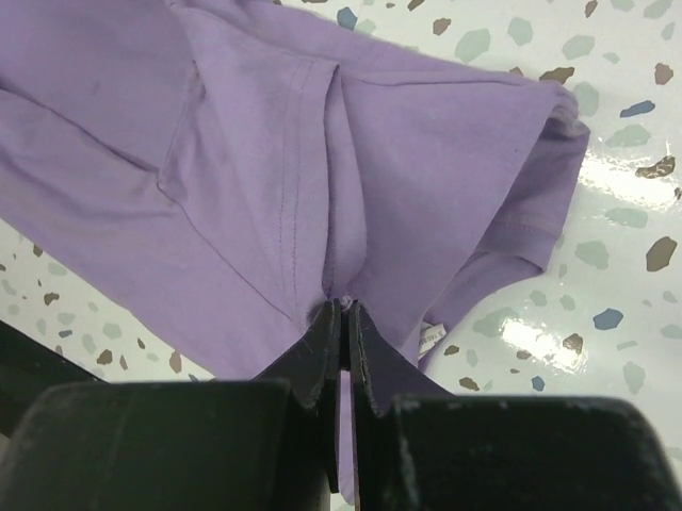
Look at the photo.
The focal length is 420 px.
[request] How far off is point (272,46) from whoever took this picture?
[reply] It's about 25.4 cm away.
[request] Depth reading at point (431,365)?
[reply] It's about 27.9 cm away.
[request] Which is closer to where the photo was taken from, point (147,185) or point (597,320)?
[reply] Point (597,320) is closest.
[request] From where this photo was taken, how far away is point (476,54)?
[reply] About 24.1 cm from the camera.
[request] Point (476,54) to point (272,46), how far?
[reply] Approximately 12.2 cm.
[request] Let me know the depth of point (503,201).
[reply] It's roughly 23.5 cm from the lens.
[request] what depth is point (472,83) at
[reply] It's roughly 22.1 cm from the lens.
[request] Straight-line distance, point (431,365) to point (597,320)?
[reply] ~10.4 cm
